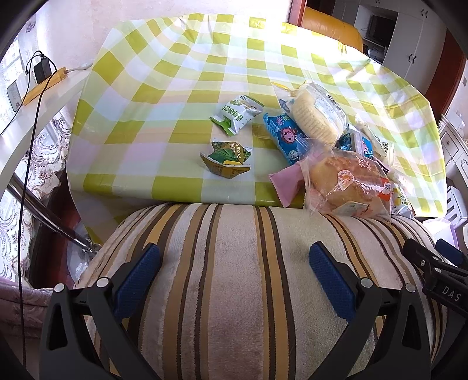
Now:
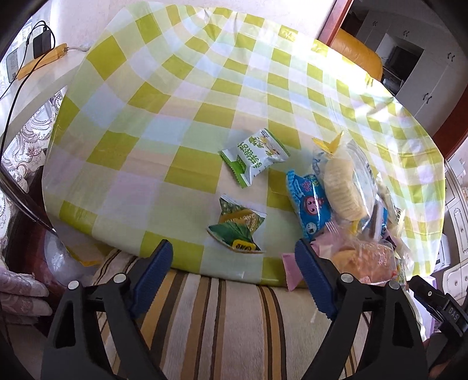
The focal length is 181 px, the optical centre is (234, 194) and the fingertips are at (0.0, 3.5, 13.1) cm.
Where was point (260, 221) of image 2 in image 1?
[247, 153]
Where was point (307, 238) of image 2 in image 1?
[291, 163]
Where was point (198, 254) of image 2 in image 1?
[198, 184]
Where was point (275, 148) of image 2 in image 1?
[252, 105]
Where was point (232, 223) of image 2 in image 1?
[220, 150]
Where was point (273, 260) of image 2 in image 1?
[265, 184]
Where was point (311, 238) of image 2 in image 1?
[293, 162]
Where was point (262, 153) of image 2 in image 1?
[241, 108]
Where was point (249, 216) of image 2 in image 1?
[233, 144]
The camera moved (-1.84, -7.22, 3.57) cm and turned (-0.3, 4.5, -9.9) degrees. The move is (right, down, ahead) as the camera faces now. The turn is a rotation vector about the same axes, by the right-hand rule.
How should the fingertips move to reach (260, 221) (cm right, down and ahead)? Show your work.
In image 1: (247, 153)
Lens distortion: small
Without the rotation = (247, 153) rotated by (0.3, -4.5, 9.9) degrees = (240, 154)
Parallax in y = 154 - 221 = -67 px
Pixels from centre = 154 - 194 = -40 px
Depth = (focal length * move down - pixels from centre * move ahead) / parallax = (181 * (-7.22) - (-40) * 3.57) / (-67) = (-1306.82 - (-142.8)) / (-67) = -1164.02 / (-67) = 17.4 cm
Right of the camera = (x - centre x) * depth / focal length = (260 - 234) * 17.4 / 181 = 2.5 cm
Down from the camera = (y - centre y) * depth / focal length = (221 - 194) * 17.4 / 181 = 2.6 cm
Offset = (right, down, depth) - fingertips = (2.5, 2.6, 17.4) - (0.0, 3.5, 13.1) = (2.5, -0.9, 4.3) cm
Is that point where the fingertips would close? no
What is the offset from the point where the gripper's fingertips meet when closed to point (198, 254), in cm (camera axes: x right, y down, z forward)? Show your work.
In image 1: (198, 184)
Lens distortion: small
Without the rotation = (198, 184) rotated by (0.3, -4.5, 9.9) degrees = (185, 175)
Parallax in y = 175 - 254 = -79 px
Pixels from centre = 175 - 194 = -19 px
Depth = (focal length * move down - pixels from centre * move ahead) / parallax = (181 * (-7.22) - (-19) * 3.57) / (-79) = (-1306.82 - (-67.83)) / (-79) = -1238.99 / (-79) = 15.7 cm
Right of the camera ≈ -3.4 cm
Down from the camera ≈ 5.5 cm
Offset = (right, down, depth) - fingertips = (-3.4, 5.5, 15.7) - (0.0, 3.5, 13.1) = (-3.4, 2.0, 2.6) cm
Is that point where the fingertips would close? no
